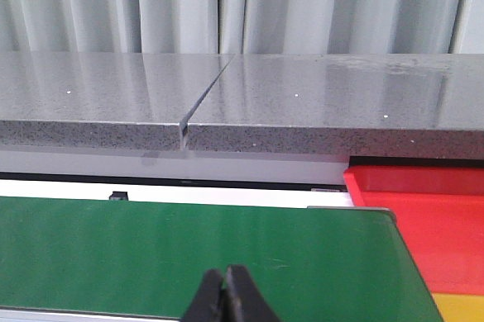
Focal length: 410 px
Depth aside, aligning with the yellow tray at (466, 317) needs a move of 7.6 inches right and 5.6 inches down.
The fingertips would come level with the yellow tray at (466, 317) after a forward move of 7.0 inches.
